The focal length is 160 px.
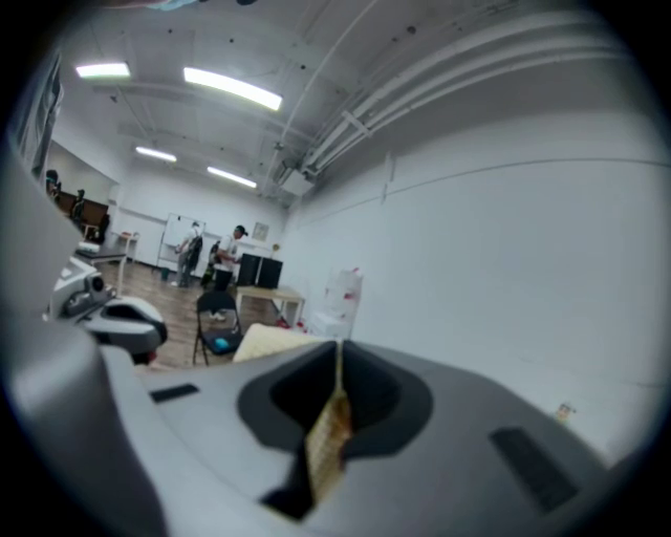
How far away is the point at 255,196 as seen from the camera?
4.65 m

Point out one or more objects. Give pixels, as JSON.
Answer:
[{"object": "cloth", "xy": [326, 452]}]

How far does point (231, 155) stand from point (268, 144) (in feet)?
4.47

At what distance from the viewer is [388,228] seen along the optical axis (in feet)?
4.54

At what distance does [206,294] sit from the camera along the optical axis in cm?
125.0

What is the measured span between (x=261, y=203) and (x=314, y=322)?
4873 millimetres

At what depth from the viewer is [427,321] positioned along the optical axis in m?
0.91

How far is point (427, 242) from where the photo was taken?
103.7 cm

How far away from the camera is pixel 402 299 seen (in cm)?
110.4

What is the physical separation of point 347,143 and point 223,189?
4597 mm

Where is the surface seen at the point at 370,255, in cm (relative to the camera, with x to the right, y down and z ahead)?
(28.7, -7.3, 150.0)

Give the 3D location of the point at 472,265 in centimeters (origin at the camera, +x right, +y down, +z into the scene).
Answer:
(75.9, 1.8, 75.5)

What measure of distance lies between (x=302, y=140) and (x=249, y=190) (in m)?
3.02

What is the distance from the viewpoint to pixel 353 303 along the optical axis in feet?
4.82

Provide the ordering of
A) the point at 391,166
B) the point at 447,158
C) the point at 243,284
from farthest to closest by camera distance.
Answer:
1. the point at 243,284
2. the point at 391,166
3. the point at 447,158

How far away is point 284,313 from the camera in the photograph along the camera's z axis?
3183 mm

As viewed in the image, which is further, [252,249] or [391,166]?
[252,249]

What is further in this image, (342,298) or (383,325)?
(342,298)
